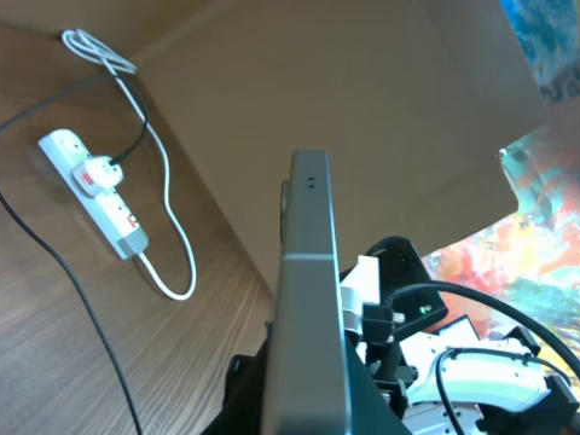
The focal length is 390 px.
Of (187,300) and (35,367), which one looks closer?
(35,367)

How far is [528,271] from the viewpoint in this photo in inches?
89.81

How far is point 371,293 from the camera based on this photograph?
0.613 ft

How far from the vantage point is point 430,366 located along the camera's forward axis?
348mm

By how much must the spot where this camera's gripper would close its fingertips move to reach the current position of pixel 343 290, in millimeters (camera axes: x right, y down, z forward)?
(22, 0, 85)

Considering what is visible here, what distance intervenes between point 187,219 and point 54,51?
0.375 meters

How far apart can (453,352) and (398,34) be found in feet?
2.301

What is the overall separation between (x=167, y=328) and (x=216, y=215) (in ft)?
1.296

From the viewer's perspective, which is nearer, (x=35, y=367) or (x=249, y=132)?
(x=35, y=367)

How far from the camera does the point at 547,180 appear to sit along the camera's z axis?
2146 mm

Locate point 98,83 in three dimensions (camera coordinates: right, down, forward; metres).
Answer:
(-0.367, -0.257, 0.765)

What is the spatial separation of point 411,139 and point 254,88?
1.245ft

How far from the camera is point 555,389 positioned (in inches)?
14.80

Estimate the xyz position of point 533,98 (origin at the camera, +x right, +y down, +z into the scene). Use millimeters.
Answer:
(529, -259, 823)

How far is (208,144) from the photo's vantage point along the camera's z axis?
0.964 meters

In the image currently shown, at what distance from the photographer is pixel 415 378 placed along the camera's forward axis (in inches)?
12.65

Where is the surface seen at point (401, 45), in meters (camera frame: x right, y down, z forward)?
(0.241, -0.371, 0.831)

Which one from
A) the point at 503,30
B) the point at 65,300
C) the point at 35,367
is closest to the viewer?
the point at 35,367

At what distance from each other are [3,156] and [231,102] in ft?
1.728

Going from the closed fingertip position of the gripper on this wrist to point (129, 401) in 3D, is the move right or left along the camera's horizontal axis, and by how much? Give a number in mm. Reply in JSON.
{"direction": "left", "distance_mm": 193}

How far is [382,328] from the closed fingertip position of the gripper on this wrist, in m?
0.099

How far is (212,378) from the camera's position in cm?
63.7

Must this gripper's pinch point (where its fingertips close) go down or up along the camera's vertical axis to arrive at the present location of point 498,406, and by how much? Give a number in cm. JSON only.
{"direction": "down", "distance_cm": 16.5}

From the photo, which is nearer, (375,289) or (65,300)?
(375,289)

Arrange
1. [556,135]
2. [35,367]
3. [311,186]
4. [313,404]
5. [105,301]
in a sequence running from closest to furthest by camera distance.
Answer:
[313,404], [311,186], [35,367], [105,301], [556,135]

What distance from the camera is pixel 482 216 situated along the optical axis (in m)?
0.917

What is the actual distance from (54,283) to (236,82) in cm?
61.2
